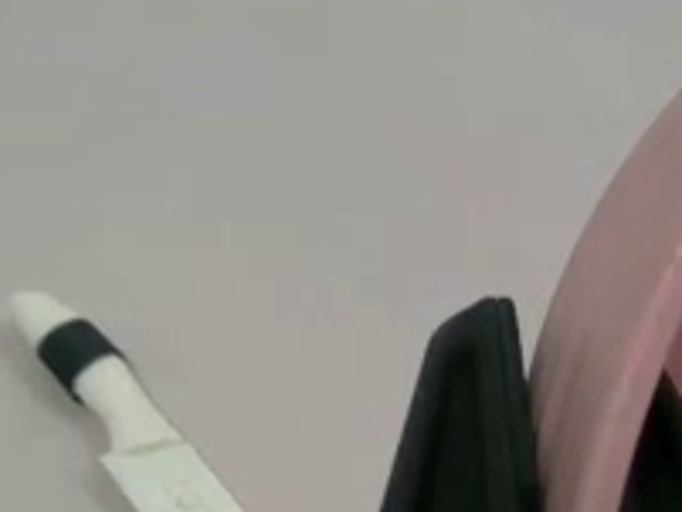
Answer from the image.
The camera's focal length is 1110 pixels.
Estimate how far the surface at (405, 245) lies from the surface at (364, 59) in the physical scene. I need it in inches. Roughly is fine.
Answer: 7 inches
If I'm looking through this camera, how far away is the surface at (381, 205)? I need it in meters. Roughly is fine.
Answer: 0.52 meters
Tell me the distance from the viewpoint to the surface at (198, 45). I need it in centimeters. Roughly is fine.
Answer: 66 centimeters
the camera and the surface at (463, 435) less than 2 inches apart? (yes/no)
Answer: no
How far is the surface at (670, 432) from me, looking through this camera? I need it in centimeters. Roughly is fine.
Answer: 9 centimeters
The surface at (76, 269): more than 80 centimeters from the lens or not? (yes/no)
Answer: no
